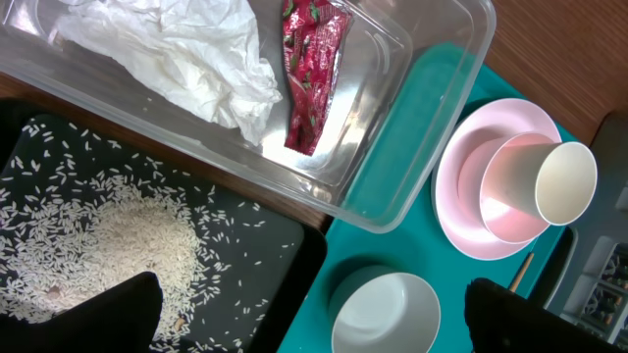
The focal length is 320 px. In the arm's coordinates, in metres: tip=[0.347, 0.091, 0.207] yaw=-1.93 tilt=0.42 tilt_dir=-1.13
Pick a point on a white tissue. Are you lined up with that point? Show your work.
White tissue: pixel (183, 42)
Going straight down, the gripper lands at: (247, 180)
Error right in the picture ≈ -0.046 m
Error up in the picture ≈ 0.109 m
Picture right, in the arm's axes = (cos(yaw), sin(yaw)) = (cos(-1.93), sin(-1.93)) = (-0.352, -0.936)
Picture up, in the arm's axes = (-sin(yaw), cos(yaw)) = (0.936, -0.352)
Move = error right * picture right + error up * picture up = -0.046 * (-0.352, -0.936) + 0.109 * (0.936, -0.352) = (0.118, 0.005) m
New position = tip + move = (0.347, 0.091) + (0.118, 0.005) = (0.465, 0.096) m
Length of the move = sqrt(0.118^2 + 0.005^2) = 0.118 m
Lined up (within 0.02 m)? 0.118 >= 0.02, so no
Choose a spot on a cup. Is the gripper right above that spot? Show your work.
Cup: pixel (385, 307)
Going straight down, the gripper lands at: (247, 180)
Error right in the picture ≈ 0.152 m
Error up in the picture ≈ -0.154 m
Picture right, in the arm's axes = (cos(yaw), sin(yaw)) = (cos(-1.93), sin(-1.93)) = (-0.352, -0.936)
Picture up, in the arm's axes = (-sin(yaw), cos(yaw)) = (0.936, -0.352)
Move = error right * picture right + error up * picture up = 0.152 * (-0.352, -0.936) + (-0.154) * (0.936, -0.352) = (-0.198, -0.088) m
New position = tip + move = (0.347, 0.091) + (-0.198, -0.088) = (0.149, 0.003) m
Length of the move = sqrt((-0.198)^2 + (-0.088)^2) = 0.217 m
Lined up (within 0.02 m)? 0.217 >= 0.02, so no
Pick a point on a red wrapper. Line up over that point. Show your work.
Red wrapper: pixel (317, 21)
Going straight down, the gripper lands at: (247, 180)
Error right in the picture ≈ 0.055 m
Error up in the picture ≈ 0.133 m
Picture right, in the arm's axes = (cos(yaw), sin(yaw)) = (cos(-1.93), sin(-1.93)) = (-0.352, -0.936)
Picture up, in the arm's axes = (-sin(yaw), cos(yaw)) = (0.936, -0.352)
Move = error right * picture right + error up * picture up = 0.055 * (-0.352, -0.936) + 0.133 * (0.936, -0.352) = (0.105, -0.098) m
New position = tip + move = (0.347, 0.091) + (0.105, -0.098) = (0.452, -0.007) m
Length of the move = sqrt(0.105^2 + (-0.098)^2) = 0.144 m
Already lined up (within 0.02 m)? 0.144 >= 0.02, so no
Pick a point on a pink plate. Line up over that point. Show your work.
Pink plate: pixel (508, 117)
Going straight down, the gripper lands at: (247, 180)
Error right in the picture ≈ 0.292 m
Error up in the picture ≈ 0.064 m
Picture right, in the arm's axes = (cos(yaw), sin(yaw)) = (cos(-1.93), sin(-1.93)) = (-0.352, -0.936)
Picture up, in the arm's axes = (-sin(yaw), cos(yaw)) = (0.936, -0.352)
Move = error right * picture right + error up * picture up = 0.292 * (-0.352, -0.936) + 0.064 * (0.936, -0.352) = (-0.043, -0.296) m
New position = tip + move = (0.347, 0.091) + (-0.043, -0.296) = (0.304, -0.205) m
Length of the move = sqrt((-0.043)^2 + (-0.296)^2) = 0.299 m
Already lined up (within 0.02 m)? 0.299 >= 0.02, so no
